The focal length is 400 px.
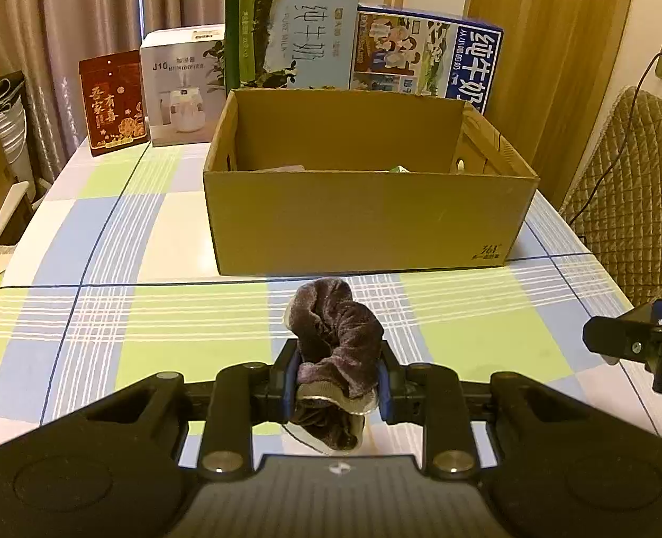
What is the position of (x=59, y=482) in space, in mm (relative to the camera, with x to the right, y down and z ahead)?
(-45, 36, 47)

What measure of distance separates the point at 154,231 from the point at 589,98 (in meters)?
1.07

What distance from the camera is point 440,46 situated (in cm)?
59.7

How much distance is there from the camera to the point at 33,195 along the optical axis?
132.8cm

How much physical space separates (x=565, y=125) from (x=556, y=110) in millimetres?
69

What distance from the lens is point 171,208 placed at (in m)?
0.49

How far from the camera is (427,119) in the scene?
52.4 centimetres

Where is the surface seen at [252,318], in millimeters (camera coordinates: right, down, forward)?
(-77, 48, 381)

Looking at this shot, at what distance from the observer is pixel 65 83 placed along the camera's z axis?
3.892ft

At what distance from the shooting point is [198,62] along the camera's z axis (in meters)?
0.52

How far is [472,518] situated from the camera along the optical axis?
0.05 metres

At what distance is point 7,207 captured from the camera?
0.99m

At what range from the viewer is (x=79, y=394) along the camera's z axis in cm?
29.3

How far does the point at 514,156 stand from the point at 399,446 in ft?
1.08

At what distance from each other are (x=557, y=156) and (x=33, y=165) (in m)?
1.95

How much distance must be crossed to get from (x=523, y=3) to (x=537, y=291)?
0.64 metres

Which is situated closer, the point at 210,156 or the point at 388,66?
the point at 210,156

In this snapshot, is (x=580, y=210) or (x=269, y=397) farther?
(x=580, y=210)

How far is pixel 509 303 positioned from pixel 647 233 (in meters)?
0.62

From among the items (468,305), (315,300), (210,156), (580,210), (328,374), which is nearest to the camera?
(328,374)

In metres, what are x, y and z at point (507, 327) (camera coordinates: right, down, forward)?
(0.188, 0.063, 0.389)

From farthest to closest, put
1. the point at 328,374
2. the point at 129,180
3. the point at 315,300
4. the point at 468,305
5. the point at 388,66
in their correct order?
the point at 388,66 → the point at 129,180 → the point at 468,305 → the point at 315,300 → the point at 328,374

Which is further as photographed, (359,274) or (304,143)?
(304,143)
